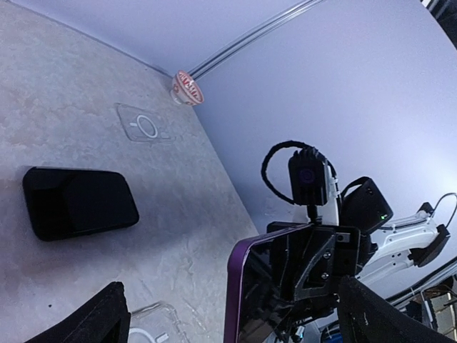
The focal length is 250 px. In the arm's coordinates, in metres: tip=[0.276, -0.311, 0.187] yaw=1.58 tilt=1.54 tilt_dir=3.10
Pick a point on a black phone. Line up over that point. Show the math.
Black phone: at (72, 203)
Where the gripper would land: (57, 339)
Error right in the picture ≈ -0.055 m, ignoring height (the point only appears right of the landing spot because of the viewpoint)
Error up in the picture ≈ 0.129 m
Picture right, in the arm's axes = (cos(yaw), sin(yaw)) = (cos(1.58), sin(1.58)) = (-0.009, 1.000)
Picture up, in the arm's axes = (-sin(yaw), cos(yaw)) = (-1.000, -0.009)
Move = error right × picture right + error up × picture up = -0.055 × (-0.009, 1.000) + 0.129 × (-1.000, -0.009) = (-0.129, -0.056) m
Target = tip + move = (0.276, -0.311) + (-0.129, -0.056) = (0.147, -0.367) m
Length of the move = √((-0.129)² + (-0.056)²) = 0.141 m
Lined up before moving (within 0.02 m)? 0.141 ≥ 0.02, so no
